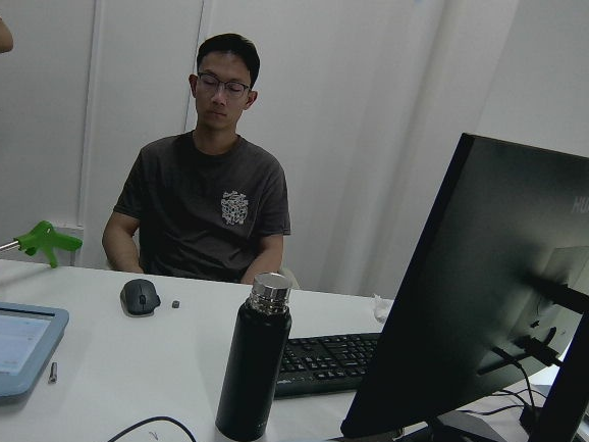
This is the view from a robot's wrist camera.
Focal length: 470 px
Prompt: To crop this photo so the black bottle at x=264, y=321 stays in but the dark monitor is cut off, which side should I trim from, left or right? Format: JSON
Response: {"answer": "right"}

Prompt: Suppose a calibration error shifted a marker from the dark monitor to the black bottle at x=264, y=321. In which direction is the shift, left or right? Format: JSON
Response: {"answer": "left"}

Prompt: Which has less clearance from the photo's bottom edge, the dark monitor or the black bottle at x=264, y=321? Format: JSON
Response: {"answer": "the black bottle"}

